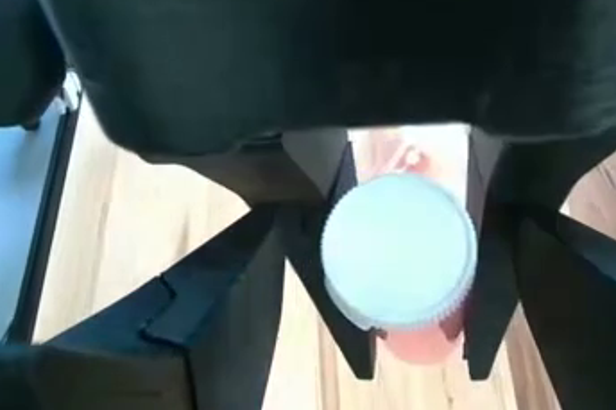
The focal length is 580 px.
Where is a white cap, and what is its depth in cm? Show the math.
Location: (398, 246)
Edge pixels: (399, 174), (399, 328)
Size in pixels = 328 - 174 = 154 px
Real size ≈ 2.4 cm
Depth = focal length · real size / size in pixels = 580 · 2.4 / 154 = 9.0 cm
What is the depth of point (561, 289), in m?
0.086
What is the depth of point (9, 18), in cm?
8.5
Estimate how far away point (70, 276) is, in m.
0.409
